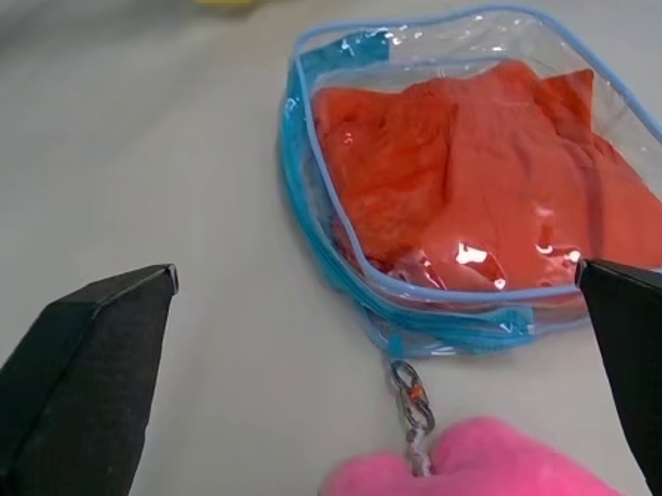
Operator: Depth of pixel (365, 259) from the viewer? Give it in inches. Reply in plain English.
Robot: It's roughly 10 inches from the lens.
Operator: Is pixel (316, 142) out past 20 inches from the camera? Reply YES or NO.
Robot: NO.
Operator: Let me know the depth of pixel (504, 464). Give it in inches. Reply in plain English.
Robot: Approximately 7 inches.
Operator: How much more distant than pixel (8, 378) is pixel (477, 359)? Give it in inches. Reply in plain English.
Robot: Pixel (477, 359) sits 7 inches further back.
Operator: Give the 3D distance separating pixel (8, 378) and pixel (413, 406). Give it in inches. Reply in plain English.
Robot: 7 inches
Operator: Please verify whether the lens is less than 5.4 inches from pixel (372, 440). Reply YES or NO.
Robot: NO.
Operator: Quick check: how far is pixel (372, 440) from pixel (477, 359)? Give it in inches. Reply in plain English.
Robot: Roughly 2 inches.
Operator: Pixel (365, 259) from pixel (316, 142), distance? Give it in inches. Reply in plain English.
Robot: Roughly 4 inches in a straight line.
